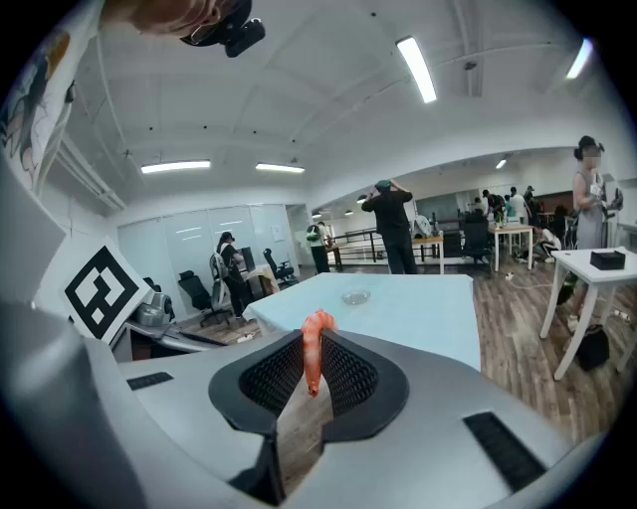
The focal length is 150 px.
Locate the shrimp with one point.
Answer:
[316, 359]

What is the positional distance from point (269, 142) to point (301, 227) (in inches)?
102.12

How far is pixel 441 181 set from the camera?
437.9 cm

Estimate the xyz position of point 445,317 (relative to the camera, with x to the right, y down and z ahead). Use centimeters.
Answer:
(46.9, 22.8, 42.8)

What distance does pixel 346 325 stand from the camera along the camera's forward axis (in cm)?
57.2

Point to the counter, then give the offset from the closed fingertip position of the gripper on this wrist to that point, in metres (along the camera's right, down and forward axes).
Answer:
(417, 313), offset (0.409, 0.180, 0.408)

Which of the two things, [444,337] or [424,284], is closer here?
[444,337]

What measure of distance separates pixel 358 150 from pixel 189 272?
4.577 meters

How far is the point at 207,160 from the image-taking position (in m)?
1.932

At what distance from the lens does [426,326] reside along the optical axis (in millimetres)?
427

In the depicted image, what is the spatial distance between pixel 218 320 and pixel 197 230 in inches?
78.29

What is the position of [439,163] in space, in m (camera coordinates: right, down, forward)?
(2.333, -1.755, 2.133)

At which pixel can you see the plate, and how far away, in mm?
(355, 297), 785 mm

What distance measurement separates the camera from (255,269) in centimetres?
277.6

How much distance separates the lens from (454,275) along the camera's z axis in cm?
70.0

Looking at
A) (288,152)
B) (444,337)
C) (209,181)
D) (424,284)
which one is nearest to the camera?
(444,337)

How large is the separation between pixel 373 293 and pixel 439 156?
125.65 inches

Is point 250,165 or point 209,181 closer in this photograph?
point 209,181

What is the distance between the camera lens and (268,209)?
12.502 ft

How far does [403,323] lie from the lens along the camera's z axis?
1.597 ft
